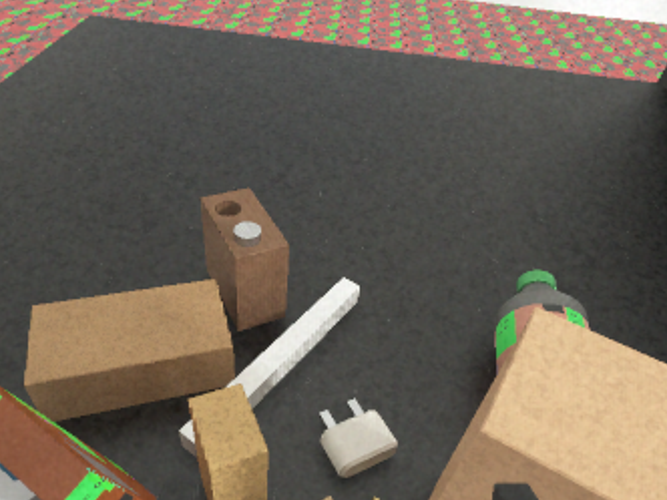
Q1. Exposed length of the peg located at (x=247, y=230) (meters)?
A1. 0.008 m

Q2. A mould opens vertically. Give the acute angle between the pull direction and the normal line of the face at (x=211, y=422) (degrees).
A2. 0°

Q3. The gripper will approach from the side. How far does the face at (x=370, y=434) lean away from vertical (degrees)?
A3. 89°

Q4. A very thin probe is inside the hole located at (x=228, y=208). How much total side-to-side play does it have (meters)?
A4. 0.021 m

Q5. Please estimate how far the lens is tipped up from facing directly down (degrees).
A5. 51°

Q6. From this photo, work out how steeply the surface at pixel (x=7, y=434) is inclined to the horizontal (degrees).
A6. 15°

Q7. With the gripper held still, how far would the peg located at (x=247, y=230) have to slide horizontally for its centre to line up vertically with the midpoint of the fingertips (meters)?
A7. 0.238 m

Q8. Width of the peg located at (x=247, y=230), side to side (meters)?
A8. 0.020 m

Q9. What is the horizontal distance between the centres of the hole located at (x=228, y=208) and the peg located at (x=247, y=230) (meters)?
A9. 0.040 m

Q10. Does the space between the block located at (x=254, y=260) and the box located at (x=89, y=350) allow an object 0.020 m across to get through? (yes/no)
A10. no

